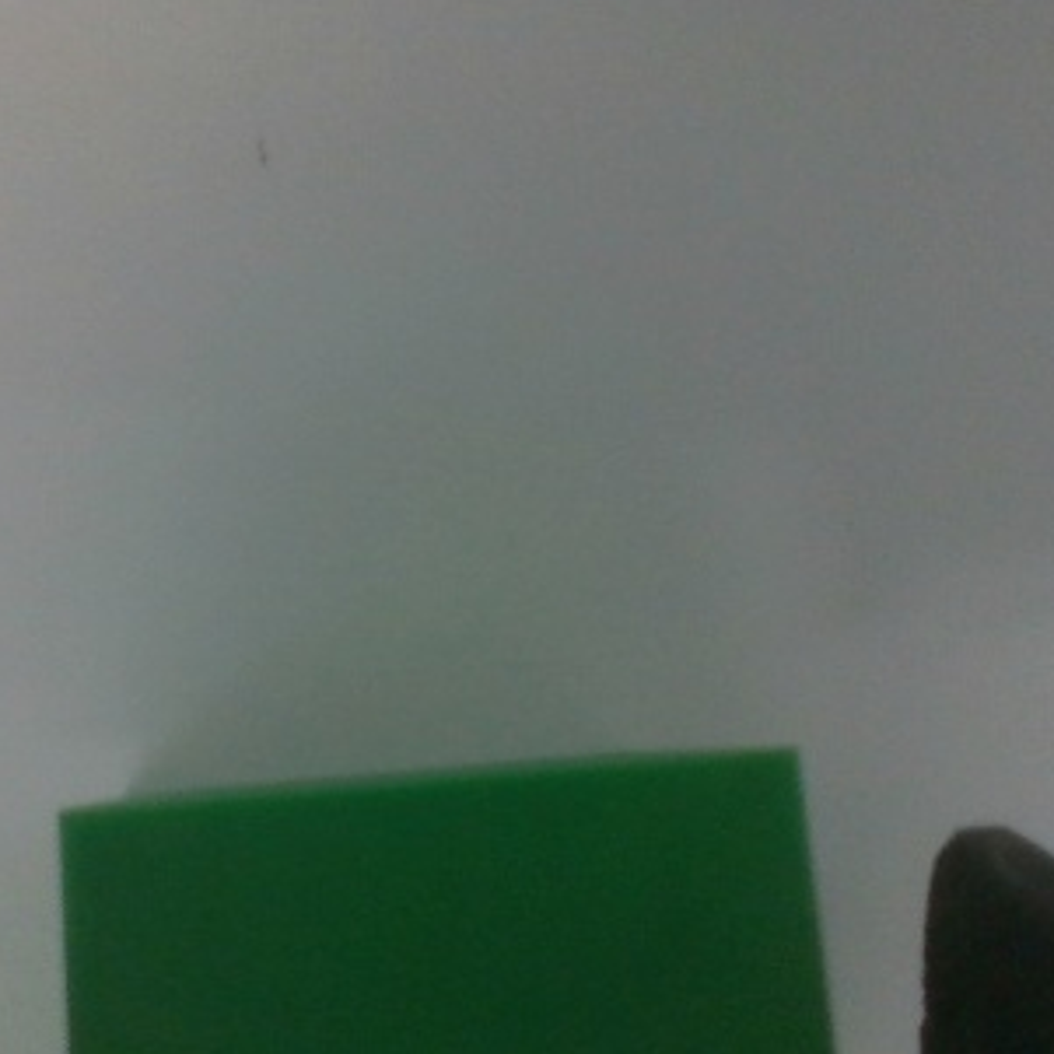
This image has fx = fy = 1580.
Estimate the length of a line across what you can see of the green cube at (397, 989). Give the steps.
Physical size ~ 6.4 cm
Edges: (72, 1003), (821, 972)
Apparent size = sqrt((821 - 72)**2 + (1003 - 972)**2) = 750 px
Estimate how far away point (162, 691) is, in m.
0.168
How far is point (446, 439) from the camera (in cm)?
17.5
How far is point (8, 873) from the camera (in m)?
0.164
